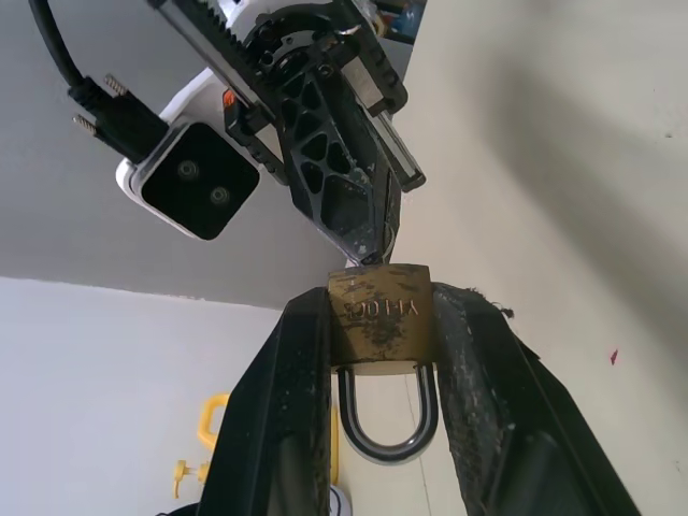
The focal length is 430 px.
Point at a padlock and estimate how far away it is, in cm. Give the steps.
Location: (383, 321)
Opposite edges: (381, 264), (390, 463)
Size in pixels = √((390 - 381)² + (463 - 264)²) = 199 px
Actual size ≈ 4.2 cm
Distance from the camera = focal length × actual size / size in pixels = 430 × 4.2 / 199 = 9.1 cm
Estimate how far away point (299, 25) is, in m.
0.14
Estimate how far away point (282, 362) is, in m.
0.07
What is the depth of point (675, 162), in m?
0.17
